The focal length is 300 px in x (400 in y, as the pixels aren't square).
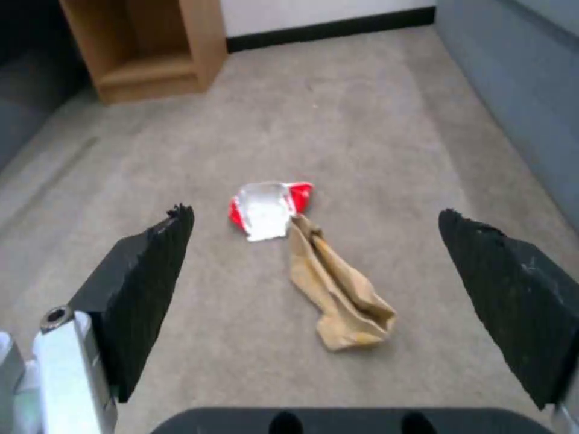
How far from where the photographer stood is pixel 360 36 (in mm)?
1135

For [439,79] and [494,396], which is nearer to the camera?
[494,396]

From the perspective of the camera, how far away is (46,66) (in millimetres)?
1071

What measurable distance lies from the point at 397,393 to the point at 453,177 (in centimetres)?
35.3

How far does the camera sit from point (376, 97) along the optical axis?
0.799 m

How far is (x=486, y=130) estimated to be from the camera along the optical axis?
63.3 cm

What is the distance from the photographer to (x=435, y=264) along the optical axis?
0.434 meters

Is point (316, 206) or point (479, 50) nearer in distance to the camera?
point (316, 206)

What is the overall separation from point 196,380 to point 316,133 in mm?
506

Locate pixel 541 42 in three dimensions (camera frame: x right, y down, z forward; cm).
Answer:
(41.0, -21.5, 47.6)

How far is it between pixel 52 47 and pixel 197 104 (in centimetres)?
67.1

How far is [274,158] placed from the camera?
0.682 meters

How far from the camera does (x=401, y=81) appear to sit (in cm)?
84.1

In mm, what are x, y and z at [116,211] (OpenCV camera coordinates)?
(-379, -10, 635)

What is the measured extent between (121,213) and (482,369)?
2.197 ft

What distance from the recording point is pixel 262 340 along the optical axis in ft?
1.308

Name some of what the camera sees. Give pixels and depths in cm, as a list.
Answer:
- tan scrap (337, 290): 38.7 cm
- red-and-white packet (268, 208): 52.2 cm
